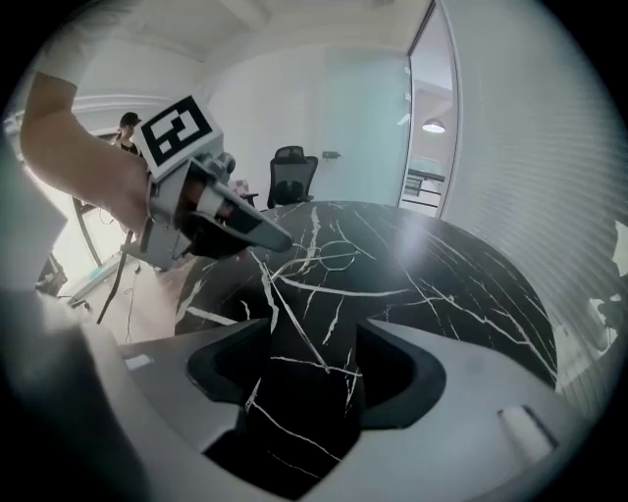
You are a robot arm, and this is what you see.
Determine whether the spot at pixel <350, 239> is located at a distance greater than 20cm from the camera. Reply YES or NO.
YES

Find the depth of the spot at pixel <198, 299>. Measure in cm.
15.8cm or so.

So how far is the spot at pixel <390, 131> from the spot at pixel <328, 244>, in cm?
About 171.9cm.

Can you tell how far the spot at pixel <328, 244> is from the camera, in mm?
290mm from the camera.

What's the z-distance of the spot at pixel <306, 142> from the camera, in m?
1.471m or so.

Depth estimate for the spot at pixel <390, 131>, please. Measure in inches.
48.0in, roughly.

